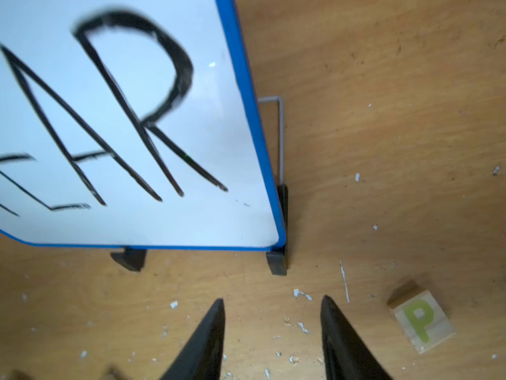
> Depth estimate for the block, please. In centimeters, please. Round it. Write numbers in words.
sixteen centimetres
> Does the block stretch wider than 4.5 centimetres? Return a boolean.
false
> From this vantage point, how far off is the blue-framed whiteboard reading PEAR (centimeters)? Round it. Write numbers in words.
twelve centimetres
